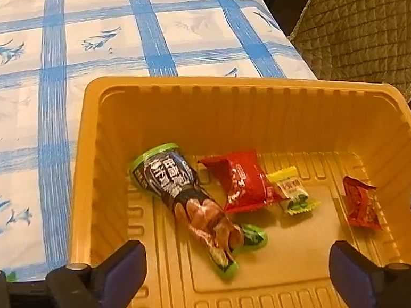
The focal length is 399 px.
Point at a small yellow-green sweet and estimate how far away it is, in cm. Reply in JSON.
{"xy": [294, 194], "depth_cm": 31.7}
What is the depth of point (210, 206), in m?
0.278
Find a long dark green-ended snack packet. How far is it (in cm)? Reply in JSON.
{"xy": [190, 202], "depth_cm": 28.0}
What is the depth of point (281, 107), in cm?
33.3
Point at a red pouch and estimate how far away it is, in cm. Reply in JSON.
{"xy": [243, 179], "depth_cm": 29.7}
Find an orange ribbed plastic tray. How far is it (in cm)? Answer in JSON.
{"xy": [249, 95], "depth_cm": 32.0}
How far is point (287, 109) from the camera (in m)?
0.335
